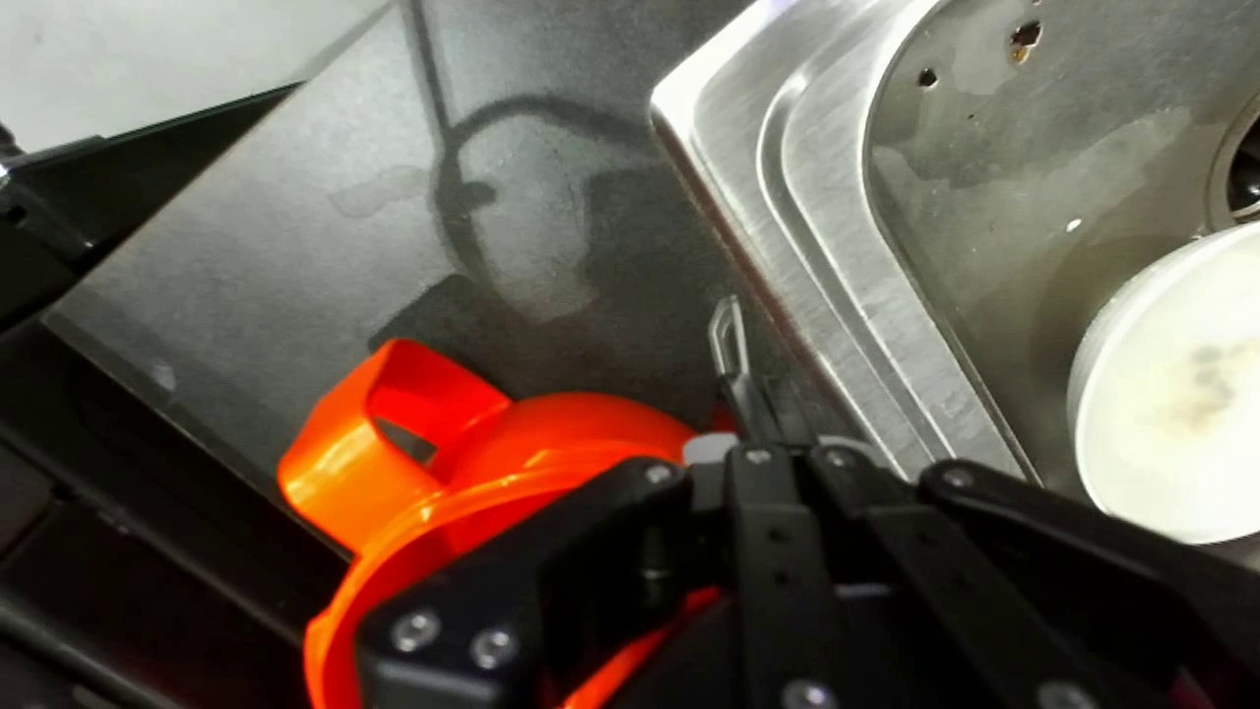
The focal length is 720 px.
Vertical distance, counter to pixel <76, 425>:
19 mm
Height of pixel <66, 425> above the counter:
21 mm
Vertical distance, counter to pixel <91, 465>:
28 mm
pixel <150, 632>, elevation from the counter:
60 mm
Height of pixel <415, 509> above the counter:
78 mm
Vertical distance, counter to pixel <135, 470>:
20 mm
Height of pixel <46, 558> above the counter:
59 mm
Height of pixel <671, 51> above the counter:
0 mm
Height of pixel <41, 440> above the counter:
31 mm
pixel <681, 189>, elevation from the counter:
0 mm
